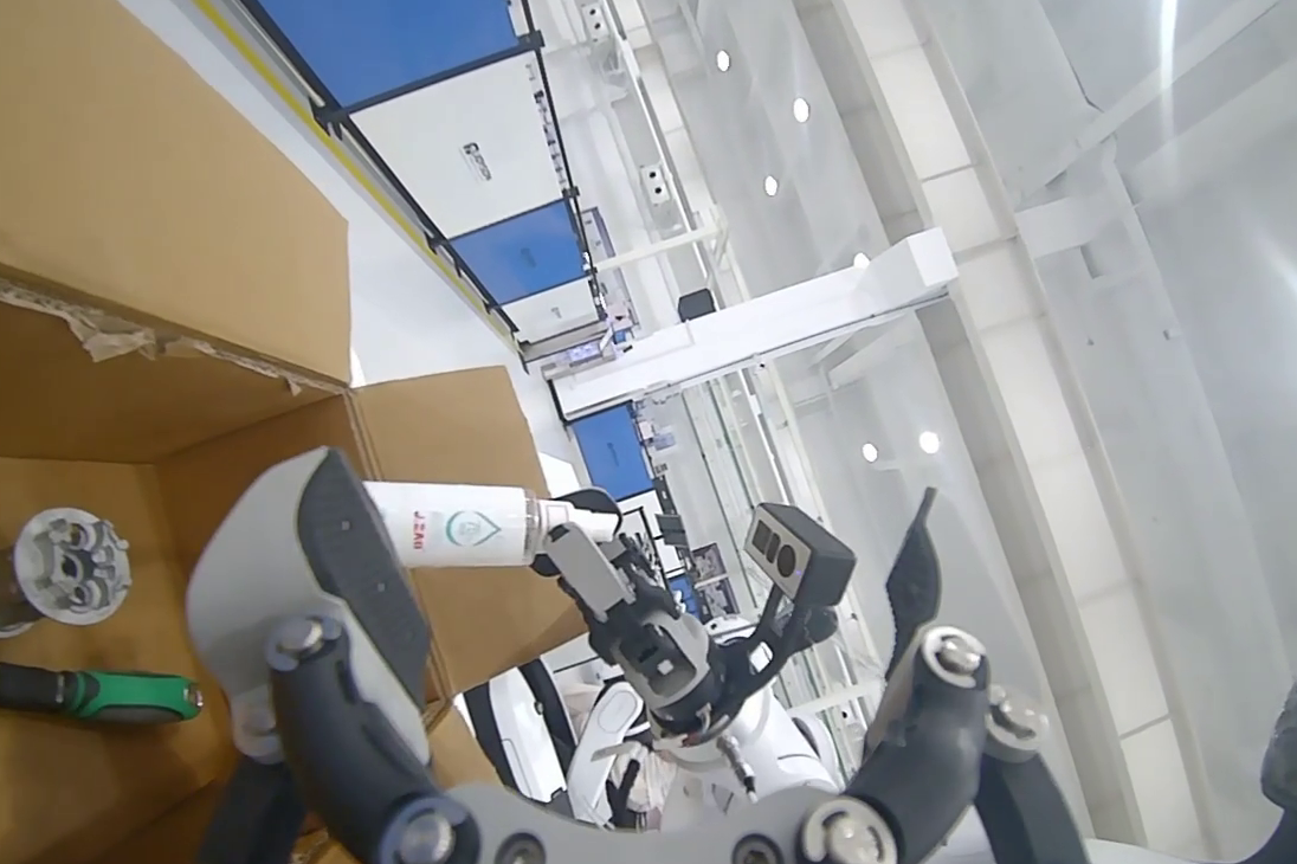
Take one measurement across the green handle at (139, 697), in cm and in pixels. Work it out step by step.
Actual size: about 7.5 cm
Edges: (64, 694), (203, 700)
Apparent size = sqrt((203 - 64)^2 + (700 - 694)^2) = 139 px
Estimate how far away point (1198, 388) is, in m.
3.934
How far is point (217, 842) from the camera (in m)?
0.072
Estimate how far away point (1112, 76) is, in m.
3.581
